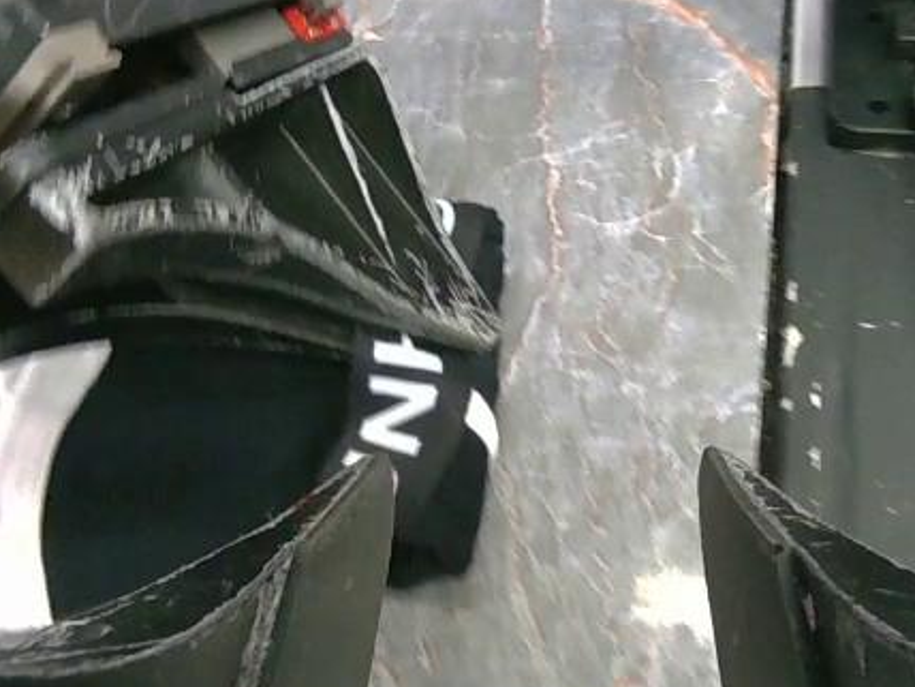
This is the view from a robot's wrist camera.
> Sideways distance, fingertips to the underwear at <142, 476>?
left: 105 mm
